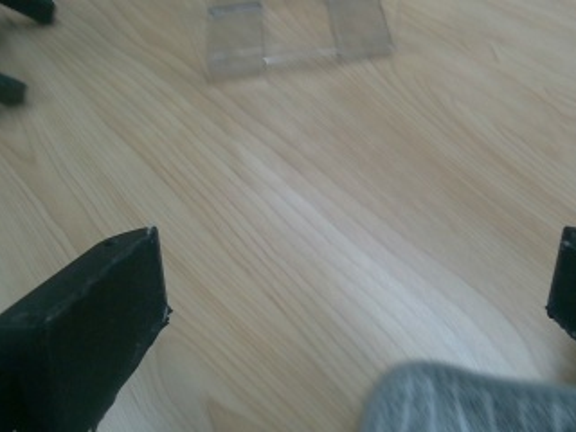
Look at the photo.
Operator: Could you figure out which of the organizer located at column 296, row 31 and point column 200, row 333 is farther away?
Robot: organizer located at column 296, row 31
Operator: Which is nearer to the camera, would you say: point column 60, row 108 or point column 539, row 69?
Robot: point column 539, row 69
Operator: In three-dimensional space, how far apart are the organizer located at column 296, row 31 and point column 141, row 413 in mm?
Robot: 280
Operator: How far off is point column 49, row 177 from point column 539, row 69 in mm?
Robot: 345
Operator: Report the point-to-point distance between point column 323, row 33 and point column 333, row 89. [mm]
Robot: 61
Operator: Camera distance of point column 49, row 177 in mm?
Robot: 279
